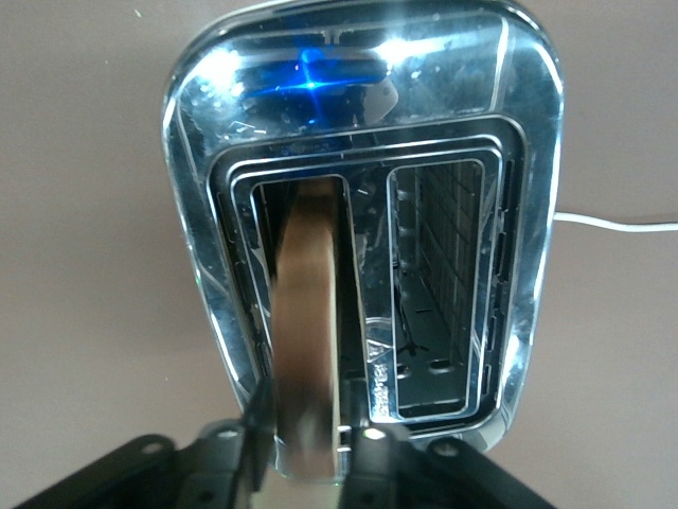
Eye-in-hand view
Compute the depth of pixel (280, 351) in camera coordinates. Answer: 13.6 centimetres
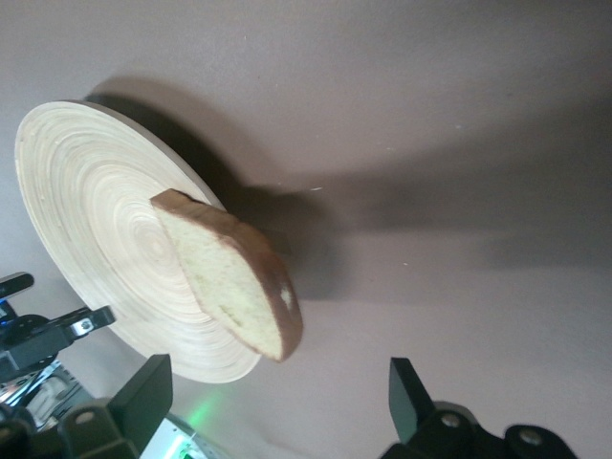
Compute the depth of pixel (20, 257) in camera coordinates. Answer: 70.3 centimetres
